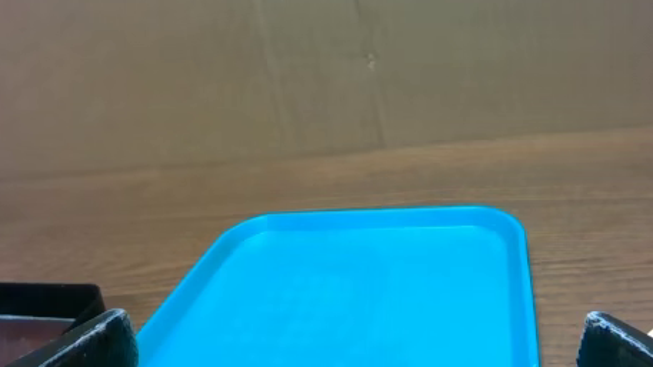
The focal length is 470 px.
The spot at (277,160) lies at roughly 0.700 m from the camera.
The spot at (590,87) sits 0.531 m from the camera.
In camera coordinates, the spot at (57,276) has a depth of 0.540 m.
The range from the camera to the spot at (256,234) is 0.507 m.
